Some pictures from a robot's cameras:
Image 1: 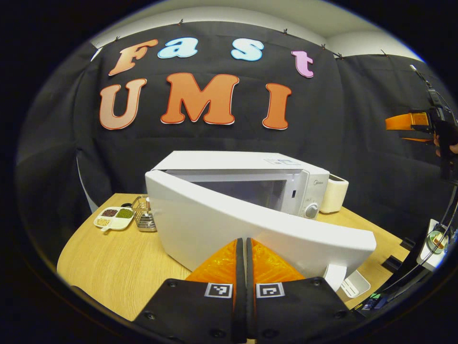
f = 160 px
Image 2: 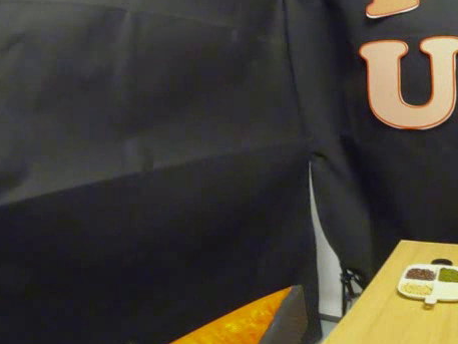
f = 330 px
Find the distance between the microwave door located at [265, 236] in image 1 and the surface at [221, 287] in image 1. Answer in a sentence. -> The distance separating the microwave door located at [265, 236] in image 1 and the surface at [221, 287] in image 1 is roughly 7.9 centimeters.
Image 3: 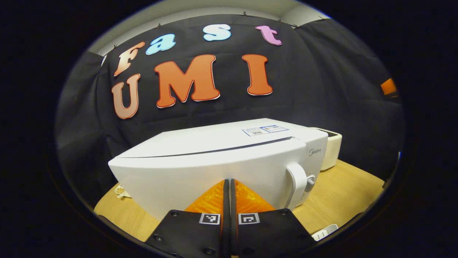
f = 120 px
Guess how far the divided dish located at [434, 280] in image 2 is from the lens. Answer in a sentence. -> The distance between the lens and the divided dish located at [434, 280] in image 2 is 53.8 centimeters.
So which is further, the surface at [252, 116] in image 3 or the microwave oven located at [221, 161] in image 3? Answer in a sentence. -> Out of the surface at [252, 116] in image 3 and the microwave oven located at [221, 161] in image 3, the one further from the camera is the surface at [252, 116] in image 3.
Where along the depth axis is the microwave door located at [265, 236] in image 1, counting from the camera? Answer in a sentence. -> The distance between the lens and the microwave door located at [265, 236] in image 1 is 13.2 centimeters.
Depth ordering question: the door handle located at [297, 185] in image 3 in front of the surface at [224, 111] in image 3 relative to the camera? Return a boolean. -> true
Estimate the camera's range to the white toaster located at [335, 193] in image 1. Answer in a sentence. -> From the look of it, the white toaster located at [335, 193] in image 1 is 50.9 centimeters from the camera.
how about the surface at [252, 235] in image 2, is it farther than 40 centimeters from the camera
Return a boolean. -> true
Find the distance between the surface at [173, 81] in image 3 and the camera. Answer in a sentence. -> The surface at [173, 81] in image 3 appears at a camera distance of 54.6 centimeters.
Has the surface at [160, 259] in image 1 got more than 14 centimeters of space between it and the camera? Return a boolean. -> true
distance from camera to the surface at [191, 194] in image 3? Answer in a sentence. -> Relative to the camera, the surface at [191, 194] in image 3 sits at a depth of 13.1 centimeters.
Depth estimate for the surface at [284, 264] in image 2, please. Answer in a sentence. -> The surface at [284, 264] in image 2 is at a depth of 103.4 centimeters.
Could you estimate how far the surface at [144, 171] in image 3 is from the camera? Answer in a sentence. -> Looking through the camera, the surface at [144, 171] in image 3 is about 11.8 centimeters away.
